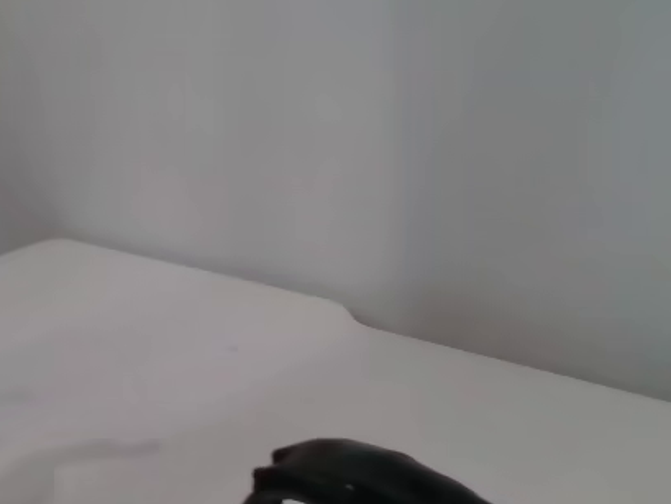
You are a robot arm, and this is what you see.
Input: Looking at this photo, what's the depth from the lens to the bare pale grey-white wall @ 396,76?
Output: 25.4 in
